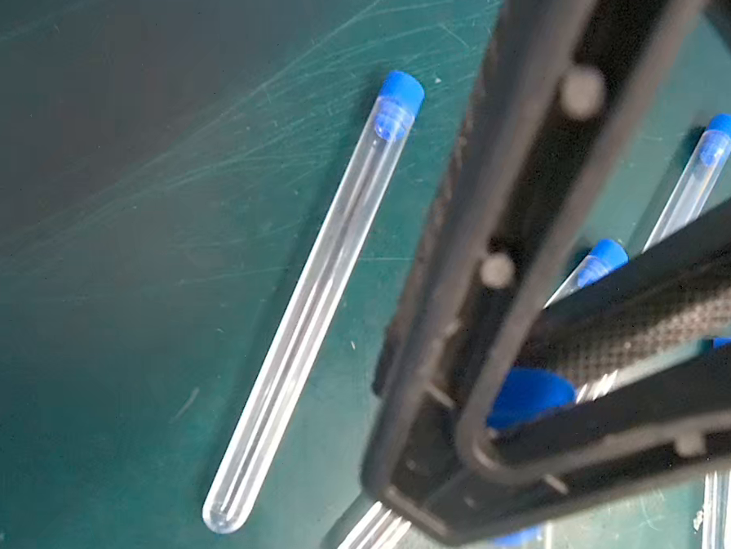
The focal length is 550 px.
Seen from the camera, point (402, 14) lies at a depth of 0.21 meters.
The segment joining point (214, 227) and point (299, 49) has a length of 0.07 meters.
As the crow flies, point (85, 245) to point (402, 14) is 0.13 meters.
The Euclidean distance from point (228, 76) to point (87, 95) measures 0.04 meters.
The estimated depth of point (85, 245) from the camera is 0.20 meters.
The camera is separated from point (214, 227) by 0.20 meters.
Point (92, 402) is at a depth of 0.19 meters.
